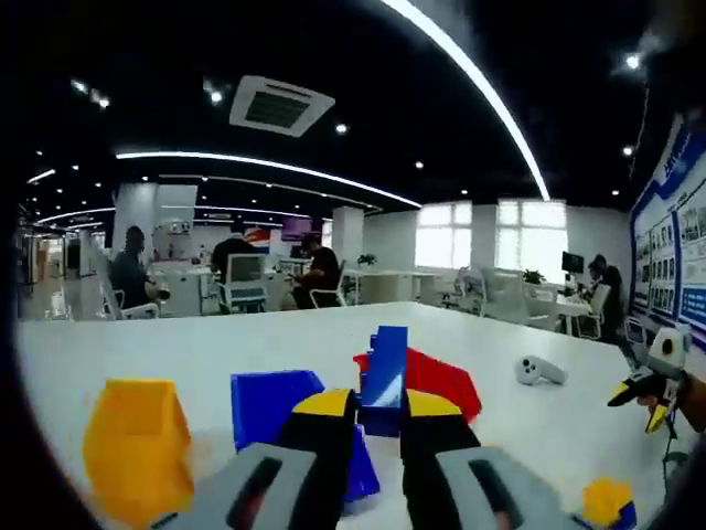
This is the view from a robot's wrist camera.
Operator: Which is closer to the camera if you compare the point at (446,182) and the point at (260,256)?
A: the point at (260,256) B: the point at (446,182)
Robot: A
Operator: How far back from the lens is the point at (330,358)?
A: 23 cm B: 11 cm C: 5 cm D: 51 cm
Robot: D
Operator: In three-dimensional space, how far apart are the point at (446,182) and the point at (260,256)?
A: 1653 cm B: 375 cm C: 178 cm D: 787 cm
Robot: B
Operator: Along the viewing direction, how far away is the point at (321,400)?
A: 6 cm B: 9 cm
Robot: B
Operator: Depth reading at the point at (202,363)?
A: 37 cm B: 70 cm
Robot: A
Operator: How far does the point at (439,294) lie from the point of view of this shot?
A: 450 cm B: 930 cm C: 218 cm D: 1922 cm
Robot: A
